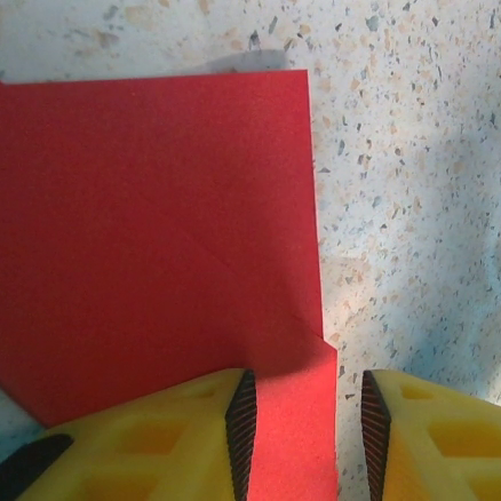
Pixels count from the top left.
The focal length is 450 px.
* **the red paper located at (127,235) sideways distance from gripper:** 30 mm left.
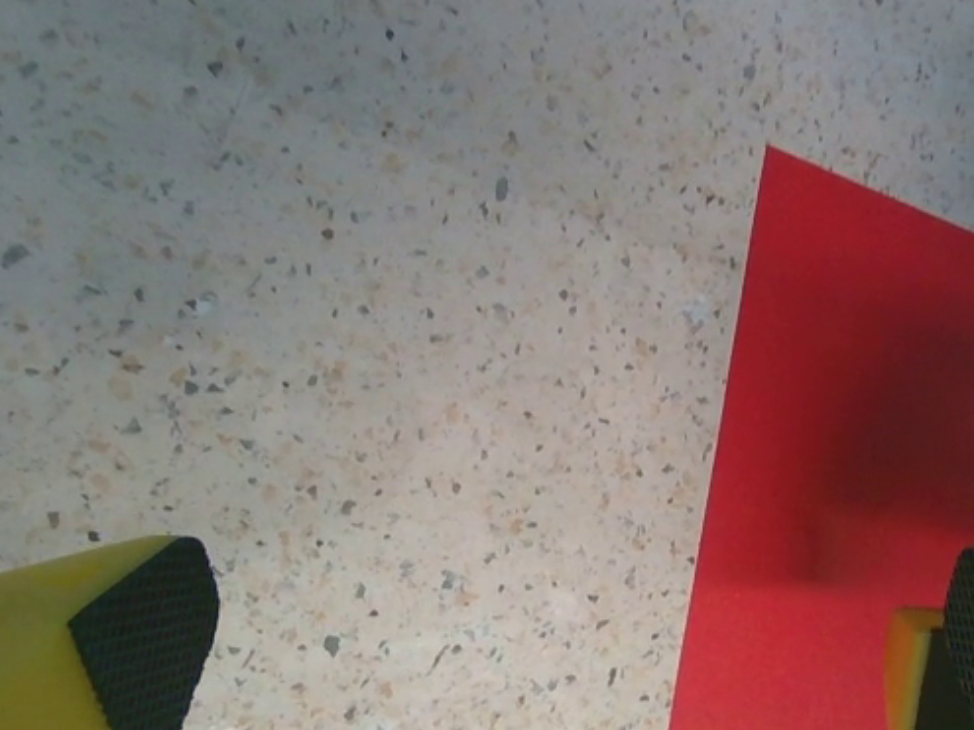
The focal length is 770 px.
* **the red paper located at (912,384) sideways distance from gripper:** 109 mm right.
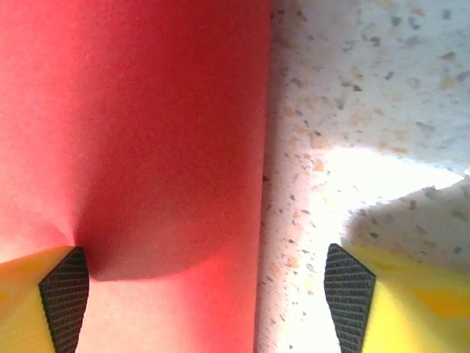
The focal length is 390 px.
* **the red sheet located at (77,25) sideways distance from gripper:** 25 mm left.
